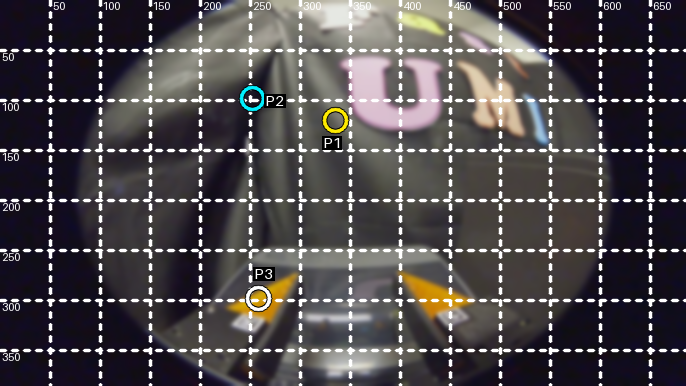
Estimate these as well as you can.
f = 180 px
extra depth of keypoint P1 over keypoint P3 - 293 mm.
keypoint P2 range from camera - 367 mm.
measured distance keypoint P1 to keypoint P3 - 401 mm.
